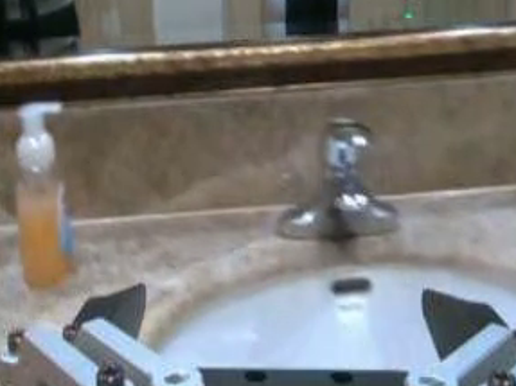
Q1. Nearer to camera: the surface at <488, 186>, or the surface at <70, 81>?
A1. The surface at <70, 81>.

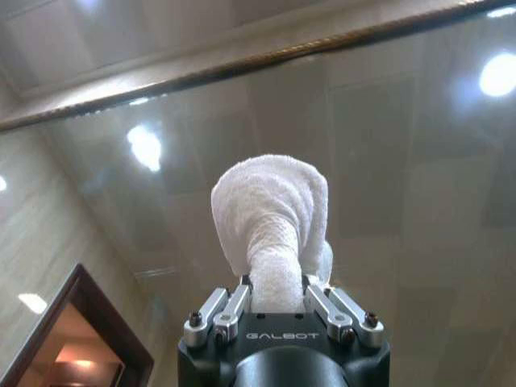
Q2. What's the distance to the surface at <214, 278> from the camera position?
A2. Approx. 1577mm.

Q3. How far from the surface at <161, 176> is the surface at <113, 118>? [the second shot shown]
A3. Approx. 273mm.

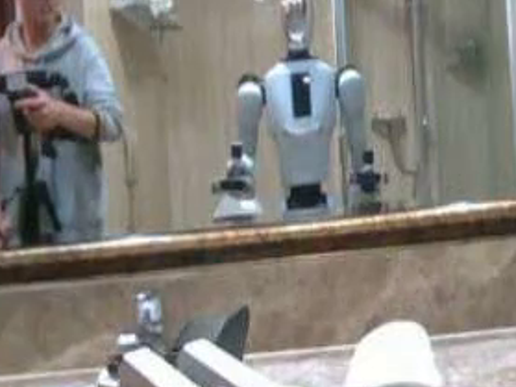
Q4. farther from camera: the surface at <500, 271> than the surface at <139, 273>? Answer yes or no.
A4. No.

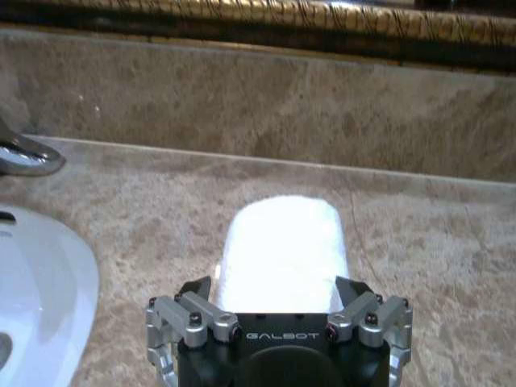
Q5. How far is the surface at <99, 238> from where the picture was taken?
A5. Approx. 297mm.

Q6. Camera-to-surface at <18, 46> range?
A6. Approx. 373mm.

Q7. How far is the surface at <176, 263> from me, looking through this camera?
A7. Approx. 278mm.

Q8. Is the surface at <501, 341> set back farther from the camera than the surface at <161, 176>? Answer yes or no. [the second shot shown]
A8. Yes.

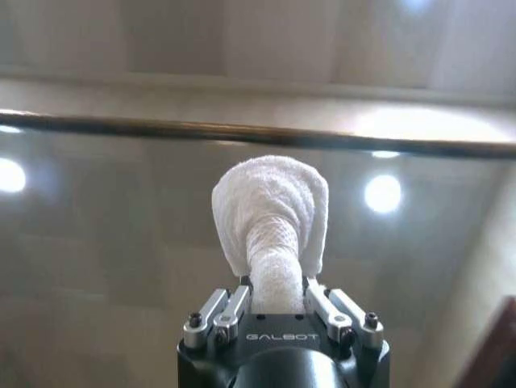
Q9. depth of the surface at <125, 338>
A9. Approx. 1283mm.

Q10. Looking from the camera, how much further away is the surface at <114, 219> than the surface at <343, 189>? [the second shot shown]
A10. Approx. 293mm.

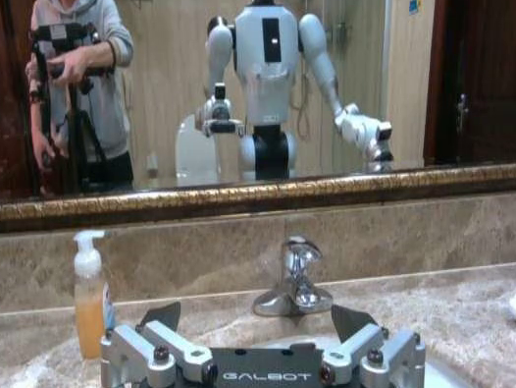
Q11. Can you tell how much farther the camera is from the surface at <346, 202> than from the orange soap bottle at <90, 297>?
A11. Approx. 169mm.

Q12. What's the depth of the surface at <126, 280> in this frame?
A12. Approx. 515mm.

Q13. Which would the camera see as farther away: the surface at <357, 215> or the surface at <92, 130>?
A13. The surface at <92, 130>.

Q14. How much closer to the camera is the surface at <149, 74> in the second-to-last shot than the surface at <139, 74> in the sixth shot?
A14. 1005mm.

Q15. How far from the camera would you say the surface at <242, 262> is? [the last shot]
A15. Approx. 543mm.

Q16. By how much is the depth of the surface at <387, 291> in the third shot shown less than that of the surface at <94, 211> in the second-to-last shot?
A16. 152mm.

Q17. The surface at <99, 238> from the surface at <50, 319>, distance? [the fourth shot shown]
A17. Approx. 80mm.

